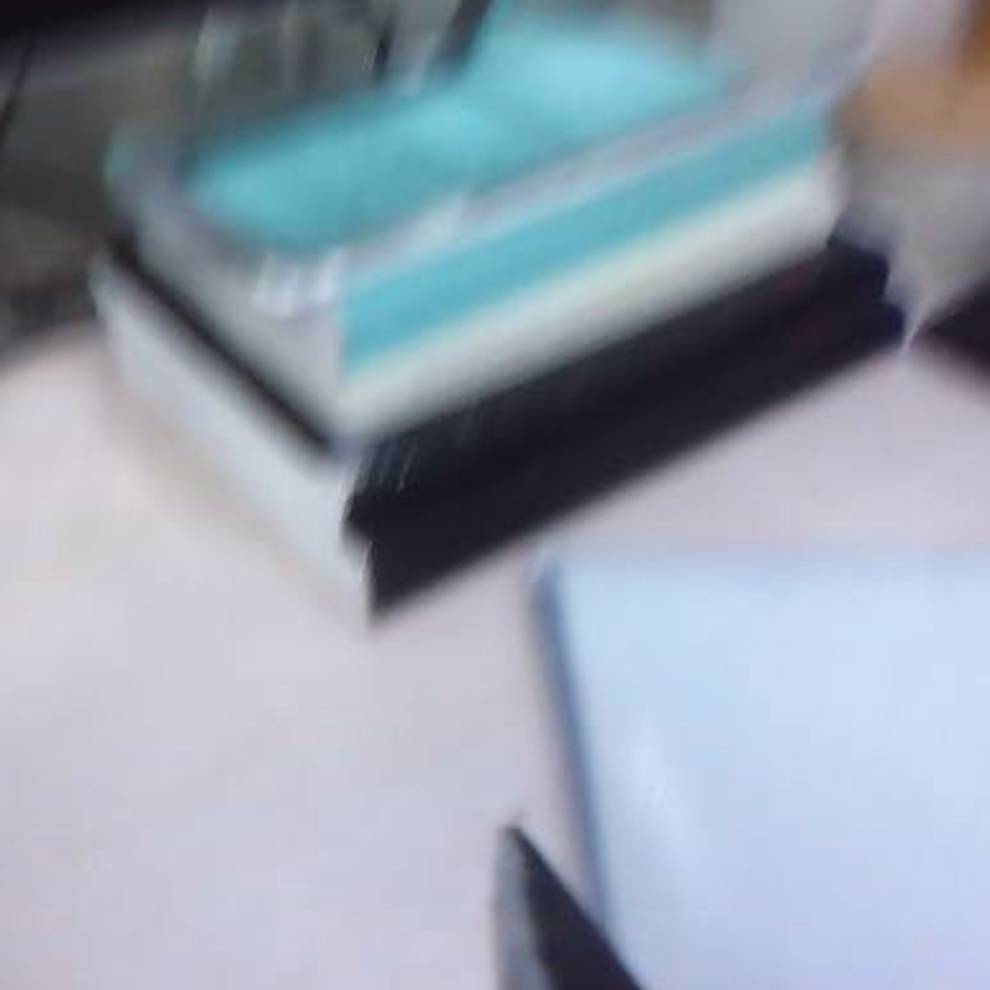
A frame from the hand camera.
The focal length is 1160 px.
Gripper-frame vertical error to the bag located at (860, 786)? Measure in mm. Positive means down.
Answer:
178
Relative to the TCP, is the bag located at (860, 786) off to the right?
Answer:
Yes
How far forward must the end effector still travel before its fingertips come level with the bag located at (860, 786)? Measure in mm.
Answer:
175
